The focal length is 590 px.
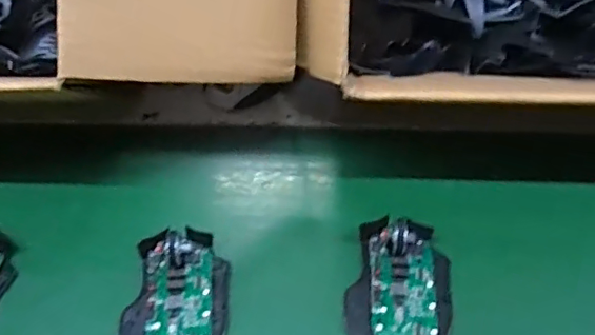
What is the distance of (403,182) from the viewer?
50.2 cm

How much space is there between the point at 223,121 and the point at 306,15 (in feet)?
0.475

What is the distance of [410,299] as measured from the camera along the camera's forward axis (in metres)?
0.430

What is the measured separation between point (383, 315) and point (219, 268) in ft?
0.410

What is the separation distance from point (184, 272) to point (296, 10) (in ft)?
0.717

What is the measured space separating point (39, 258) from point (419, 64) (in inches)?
13.99

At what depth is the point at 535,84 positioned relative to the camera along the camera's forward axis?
484 millimetres

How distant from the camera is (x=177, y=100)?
0.575 metres

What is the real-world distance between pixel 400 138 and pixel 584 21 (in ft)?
0.753

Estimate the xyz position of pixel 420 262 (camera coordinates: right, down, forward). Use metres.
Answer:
(0.093, 0.071, 0.449)

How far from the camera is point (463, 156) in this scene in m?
0.704

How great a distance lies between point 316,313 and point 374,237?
0.072 m

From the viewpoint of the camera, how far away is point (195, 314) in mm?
423

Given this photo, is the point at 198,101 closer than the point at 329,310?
No

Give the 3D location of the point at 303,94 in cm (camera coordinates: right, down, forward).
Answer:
(0.6, -7.5, 59.0)

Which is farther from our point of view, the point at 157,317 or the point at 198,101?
the point at 198,101

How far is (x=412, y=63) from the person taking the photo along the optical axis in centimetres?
52.0

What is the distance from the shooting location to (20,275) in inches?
17.75

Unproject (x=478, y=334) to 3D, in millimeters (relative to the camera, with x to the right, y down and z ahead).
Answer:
(132, 120, 438)

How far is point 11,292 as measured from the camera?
0.442 m

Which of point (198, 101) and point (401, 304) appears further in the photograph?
point (198, 101)
